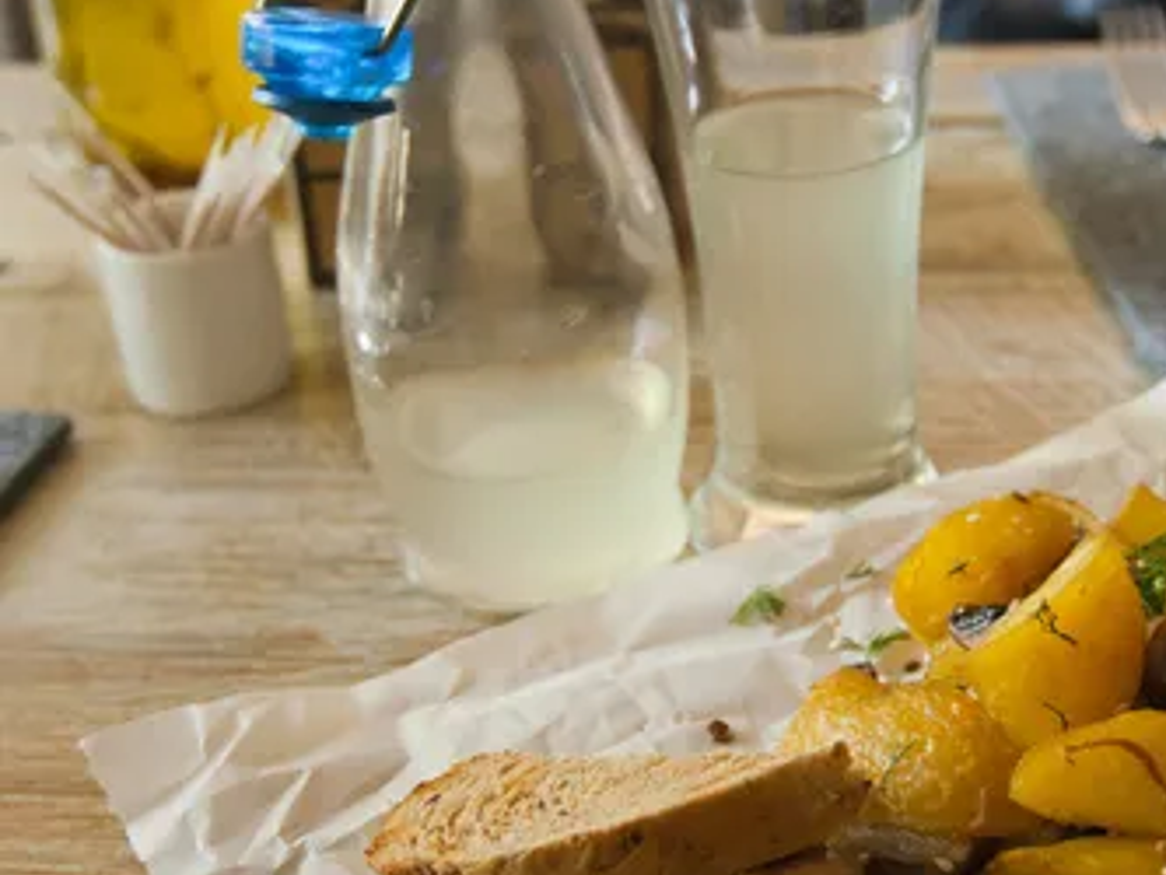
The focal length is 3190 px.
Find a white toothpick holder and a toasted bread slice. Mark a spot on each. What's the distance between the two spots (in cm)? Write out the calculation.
White toothpick holder: at (197, 320), depth ≈ 68.6 cm
Toasted bread slice: at (607, 827), depth ≈ 49.1 cm
Difference across the image ≈ 13.0 cm
Depth difference = 68.6 - 49.1 = 19.5 cm
Total distance = sqrt(difference across the image^2 + depth difference^2) = sqrt(13.0^2 + 19.5^2) = 23.4 cm
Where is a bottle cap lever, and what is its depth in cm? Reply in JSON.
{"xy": [334, 40], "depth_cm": 53.6}
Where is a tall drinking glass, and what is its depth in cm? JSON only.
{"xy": [800, 54], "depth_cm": 59.8}
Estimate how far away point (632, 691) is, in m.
0.559
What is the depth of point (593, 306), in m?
0.605
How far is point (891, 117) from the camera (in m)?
0.602
